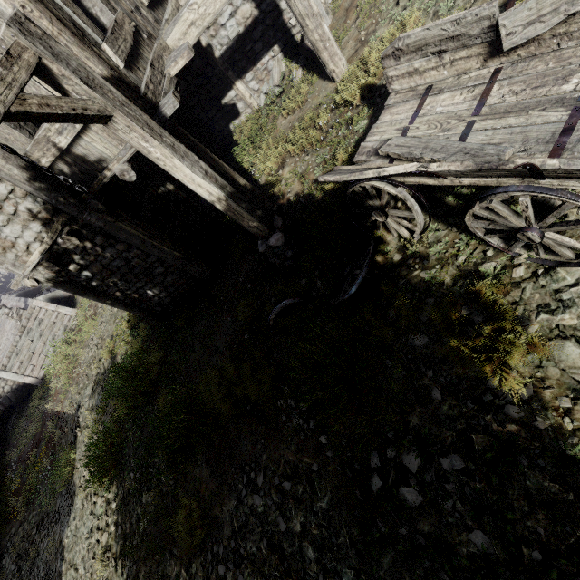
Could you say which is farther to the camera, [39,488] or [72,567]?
[39,488]

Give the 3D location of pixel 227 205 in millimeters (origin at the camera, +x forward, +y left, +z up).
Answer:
(4371, 949, 1277)

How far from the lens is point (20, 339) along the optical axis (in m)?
14.8

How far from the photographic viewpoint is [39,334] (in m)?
14.9

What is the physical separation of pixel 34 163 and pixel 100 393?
1056 cm

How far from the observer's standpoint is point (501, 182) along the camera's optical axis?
2.84 metres

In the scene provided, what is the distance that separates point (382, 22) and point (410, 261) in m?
5.35

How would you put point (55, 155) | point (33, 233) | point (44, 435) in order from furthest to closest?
point (44, 435), point (33, 233), point (55, 155)

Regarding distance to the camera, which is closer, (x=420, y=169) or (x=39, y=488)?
(x=420, y=169)

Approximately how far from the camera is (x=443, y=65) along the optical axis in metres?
3.62

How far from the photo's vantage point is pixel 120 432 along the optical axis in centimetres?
778

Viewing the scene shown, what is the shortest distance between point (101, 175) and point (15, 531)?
14439 millimetres

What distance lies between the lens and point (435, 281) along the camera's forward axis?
3801 mm

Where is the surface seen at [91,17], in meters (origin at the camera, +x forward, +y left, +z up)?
(4.57, 3.12, 4.29)

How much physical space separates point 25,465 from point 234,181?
50.6ft

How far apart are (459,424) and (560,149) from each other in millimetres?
2851

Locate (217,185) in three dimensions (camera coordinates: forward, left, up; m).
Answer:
(4.13, 1.03, 1.49)

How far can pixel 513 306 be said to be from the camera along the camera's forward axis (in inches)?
125

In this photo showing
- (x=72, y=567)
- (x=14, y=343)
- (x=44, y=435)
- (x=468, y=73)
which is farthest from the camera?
(x=14, y=343)

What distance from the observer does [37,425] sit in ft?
42.0

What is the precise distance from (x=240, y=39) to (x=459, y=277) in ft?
26.3

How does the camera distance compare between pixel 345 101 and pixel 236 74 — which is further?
pixel 236 74

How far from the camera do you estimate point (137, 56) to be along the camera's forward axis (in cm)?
474
